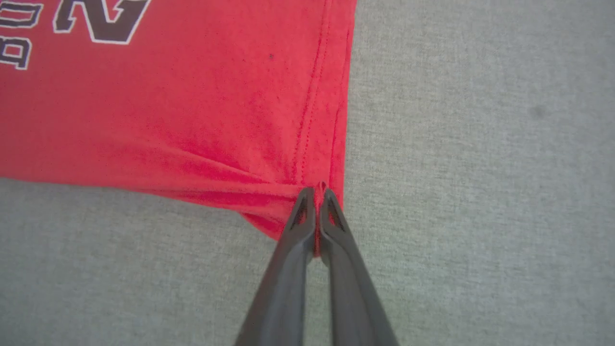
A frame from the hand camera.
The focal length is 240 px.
The camera is separated from point column 238, row 142 by 5 inches.
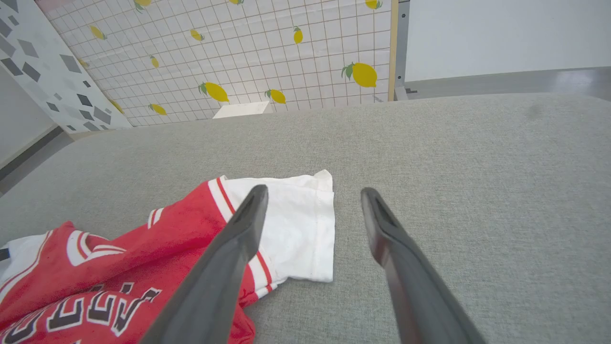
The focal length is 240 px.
The camera is separated from point column 484, row 263 by 7 inches.
